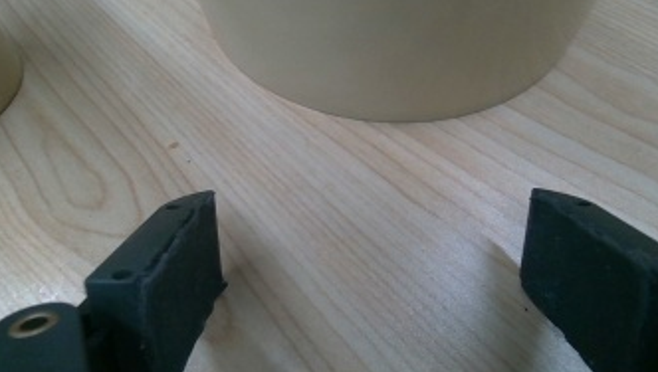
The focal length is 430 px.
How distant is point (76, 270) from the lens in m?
0.106

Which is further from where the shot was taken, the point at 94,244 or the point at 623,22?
the point at 623,22

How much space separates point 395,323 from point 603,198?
2.62 inches

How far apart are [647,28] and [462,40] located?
3.60 inches

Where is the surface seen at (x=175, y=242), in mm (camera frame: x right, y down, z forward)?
(-25, 9, 70)

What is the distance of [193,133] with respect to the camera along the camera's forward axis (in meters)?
0.126

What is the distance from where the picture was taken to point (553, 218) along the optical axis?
7.9 centimetres

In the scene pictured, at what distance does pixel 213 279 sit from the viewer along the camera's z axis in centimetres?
9.0

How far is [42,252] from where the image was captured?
0.355 feet

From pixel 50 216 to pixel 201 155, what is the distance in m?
0.042

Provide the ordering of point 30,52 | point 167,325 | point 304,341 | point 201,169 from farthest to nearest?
point 30,52 → point 201,169 → point 304,341 → point 167,325

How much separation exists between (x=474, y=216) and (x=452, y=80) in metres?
0.036

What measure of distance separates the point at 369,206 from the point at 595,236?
0.055 metres

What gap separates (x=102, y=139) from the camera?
0.411 feet

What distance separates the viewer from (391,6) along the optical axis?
93 millimetres

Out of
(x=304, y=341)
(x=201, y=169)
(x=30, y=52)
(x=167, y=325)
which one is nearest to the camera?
(x=167, y=325)

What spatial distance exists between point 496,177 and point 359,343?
0.058 m

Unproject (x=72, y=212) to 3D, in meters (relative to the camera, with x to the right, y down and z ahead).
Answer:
(-0.067, 0.007, 0.113)

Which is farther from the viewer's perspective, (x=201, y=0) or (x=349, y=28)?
(x=201, y=0)

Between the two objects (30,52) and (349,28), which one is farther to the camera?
(30,52)

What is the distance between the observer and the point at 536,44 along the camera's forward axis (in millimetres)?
113

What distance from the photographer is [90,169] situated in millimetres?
120

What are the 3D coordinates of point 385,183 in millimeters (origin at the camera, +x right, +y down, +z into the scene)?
(15, -1, 117)
